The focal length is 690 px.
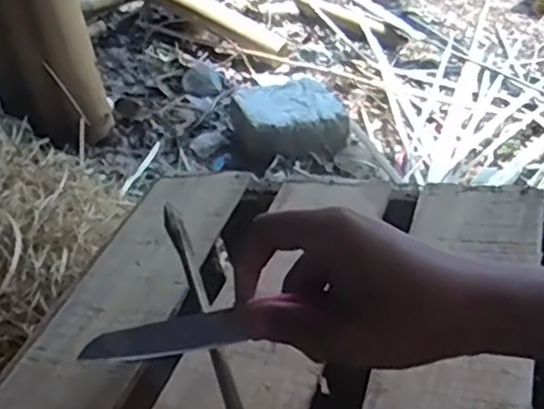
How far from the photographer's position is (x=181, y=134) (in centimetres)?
146.1

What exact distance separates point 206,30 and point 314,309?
1.43 m

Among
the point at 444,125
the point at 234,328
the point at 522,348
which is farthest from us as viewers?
the point at 444,125

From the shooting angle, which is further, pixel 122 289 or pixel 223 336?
pixel 122 289

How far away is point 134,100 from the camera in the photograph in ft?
5.13

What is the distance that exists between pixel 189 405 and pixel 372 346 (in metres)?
0.14

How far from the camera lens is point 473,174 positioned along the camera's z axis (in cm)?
127.5

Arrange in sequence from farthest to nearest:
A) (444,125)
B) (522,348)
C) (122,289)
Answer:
(444,125)
(122,289)
(522,348)

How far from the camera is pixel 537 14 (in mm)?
1832

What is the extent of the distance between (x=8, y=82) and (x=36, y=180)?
0.38m

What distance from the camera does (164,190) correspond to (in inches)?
24.64

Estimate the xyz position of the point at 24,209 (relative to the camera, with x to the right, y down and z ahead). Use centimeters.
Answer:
(-37.8, 0.7, 105.9)

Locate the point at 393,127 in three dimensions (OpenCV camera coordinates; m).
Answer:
(0.255, -0.163, 1.459)

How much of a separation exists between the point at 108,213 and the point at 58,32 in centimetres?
43.5

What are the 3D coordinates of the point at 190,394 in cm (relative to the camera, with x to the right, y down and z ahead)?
(-5.0, 11.7, 43.3)

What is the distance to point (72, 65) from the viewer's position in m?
1.32

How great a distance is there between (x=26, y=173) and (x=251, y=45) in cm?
71.6

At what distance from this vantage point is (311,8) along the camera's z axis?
1.87 m

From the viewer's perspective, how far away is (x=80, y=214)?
1.03m

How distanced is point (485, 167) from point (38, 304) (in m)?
0.82

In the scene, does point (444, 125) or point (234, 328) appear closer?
point (234, 328)

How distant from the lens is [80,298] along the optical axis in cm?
53.1
